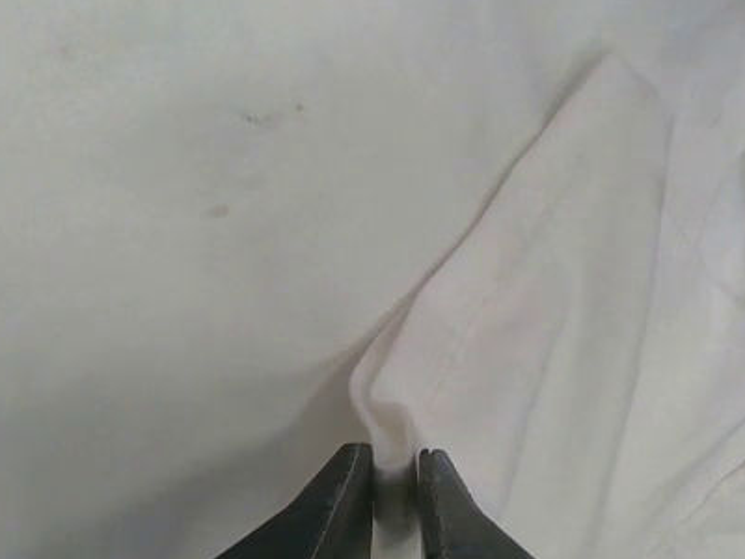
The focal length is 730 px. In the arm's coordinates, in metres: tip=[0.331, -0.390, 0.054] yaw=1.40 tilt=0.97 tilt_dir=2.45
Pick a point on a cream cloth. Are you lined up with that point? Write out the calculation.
Cream cloth: pixel (609, 356)
Spot straight below the gripper: (303, 435)
Gap right in the picture ~ 0.116 m
Gap up in the picture ~ 0.016 m
Picture right, in the arm's axes = (cos(yaw), sin(yaw)) = (cos(1.40), sin(1.40)) = (0.170, 0.985)
Picture up, in the arm's axes = (-sin(yaw), cos(yaw)) = (-0.985, 0.170)
Move = gap right * picture right + gap up * picture up = 0.116 * (0.170, 0.985) + 0.016 * (-0.985, 0.170) = (0.004, 0.117) m
Target = tip + move = (0.331, -0.390) + (0.004, 0.117) = (0.335, -0.273) m
Distance to move = sqrt(0.004**2 + 0.117**2) = 0.117 m
Lined up (within 0.02 m)? 0.117 >= 0.02, so no
